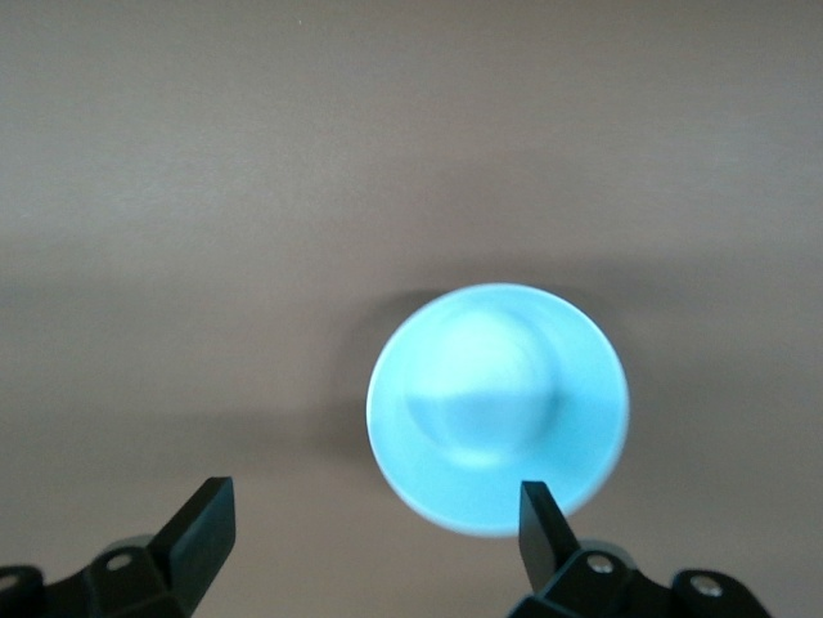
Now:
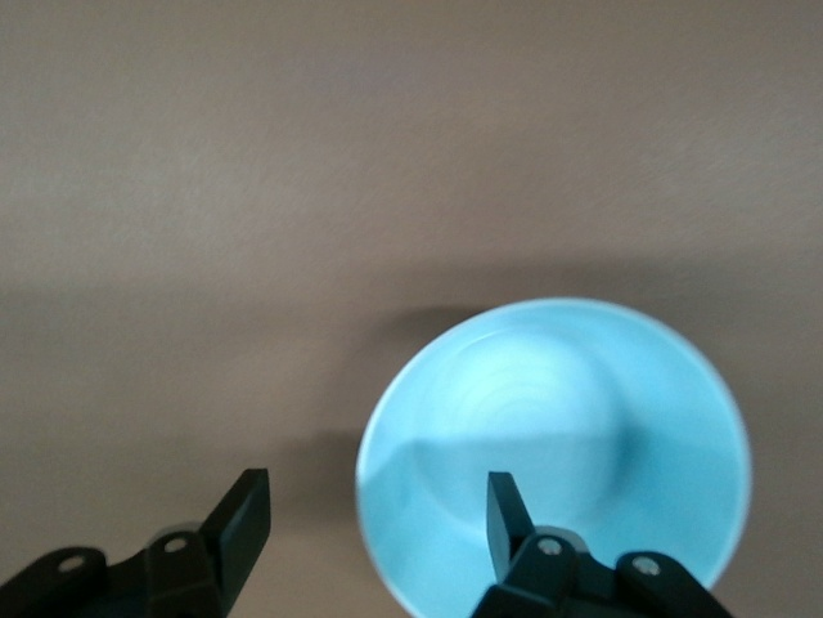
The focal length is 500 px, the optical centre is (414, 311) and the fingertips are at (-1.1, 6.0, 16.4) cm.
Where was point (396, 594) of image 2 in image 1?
[406, 497]
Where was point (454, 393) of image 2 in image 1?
[432, 356]
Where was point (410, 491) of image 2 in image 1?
[405, 428]
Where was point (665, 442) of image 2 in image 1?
[580, 398]
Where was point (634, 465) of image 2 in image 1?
[558, 415]
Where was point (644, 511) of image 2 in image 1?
[563, 446]
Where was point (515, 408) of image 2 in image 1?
[477, 369]
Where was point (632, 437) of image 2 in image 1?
[558, 393]
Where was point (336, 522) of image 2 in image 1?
[351, 456]
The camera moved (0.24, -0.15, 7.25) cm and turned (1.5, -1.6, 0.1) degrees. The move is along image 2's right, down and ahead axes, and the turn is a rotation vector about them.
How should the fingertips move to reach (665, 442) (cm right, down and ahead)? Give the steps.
Same point in image 1: (580, 398)
Lens distortion: small
Without the rotation = (580, 398) rotated by (-1.5, 1.6, -0.1) degrees = (597, 412)
Disparity in x = 597 - 665 = -68 px
Pixels from centre = 597 - 414 = 183 px
Depth = (focal length · move right - pixels from centre · move ahead) / disparity = (500 · 0.24 - 183 · 7.25) / (-68) = (120 - 1326.75) / (-68) = -1206.75 / (-68) = 17.7 cm
Right of the camera = (x - centre x) · depth / focal length = (665 - 414) · 17.7 / 500 = 8.9 cm
Down from the camera = (y - centre y) · depth / focal length = (442 - 311) · 17.7 / 500 = 4.6 cm
From the fingertips = (right, down, depth) - fingertips = (8.9, 4.6, 17.7) - (-1.1, 6.0, 16.4) = (10.0, -1.4, 1.3) cm
Between the fingers? no
